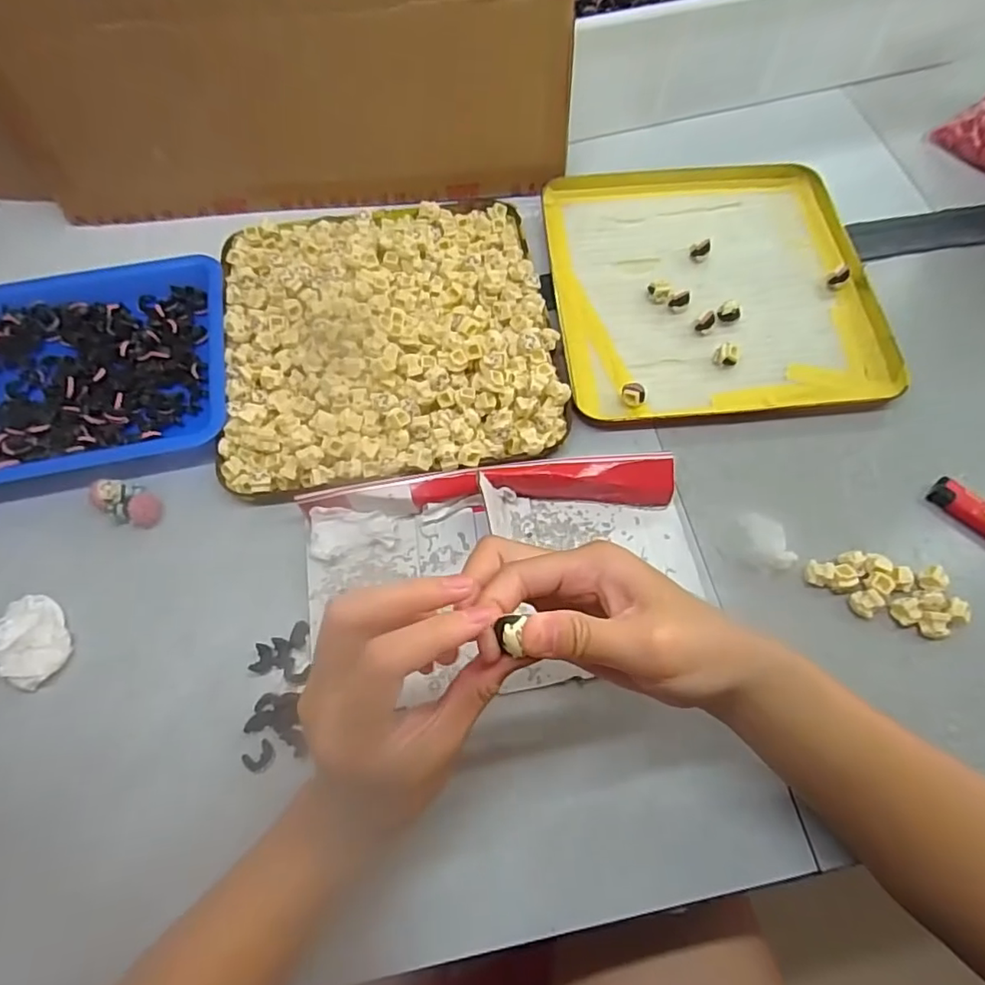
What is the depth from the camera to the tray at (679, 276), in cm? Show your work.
Edge pixels: (554, 293), (876, 295)
True size parallel to the image plane ≈ 25.5 cm
Size in the image = √((876 − 554)² + (295 − 293)²) = 322 px
Focal length ≈ 570 px
Depth = focal length × true size / size in the image = 570 × 25.5 / 322 = 45.1 cm
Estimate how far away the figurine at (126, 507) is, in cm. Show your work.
Edge pixels: (89, 495), (163, 512)
True size parallel to the image plane ≈ 5.0 cm
Size in the image = √((163 − 89)² + (512 − 495)²) = 76 px
Depth = focal length × true size / size in the image = 570 × 5.0 / 76 = 37.5 cm
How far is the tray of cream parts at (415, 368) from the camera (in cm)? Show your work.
Edge pixels: (224, 351), (557, 351)
True size parallel to the image plane ≈ 24.4 cm
Size in the image = 557 − 224 = 333 px
Depth = focal length × true size / size in the image = 570 × 24.4 / 333 = 41.8 cm
